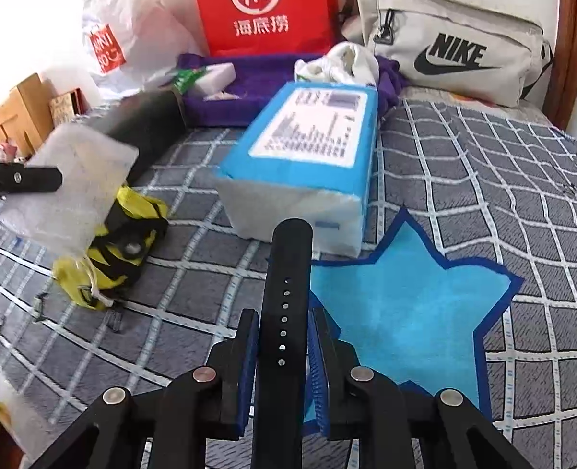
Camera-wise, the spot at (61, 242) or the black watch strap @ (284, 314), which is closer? The black watch strap @ (284, 314).
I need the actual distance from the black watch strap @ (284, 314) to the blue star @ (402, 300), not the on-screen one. ~77 mm.
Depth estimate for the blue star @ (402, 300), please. ~158 mm.
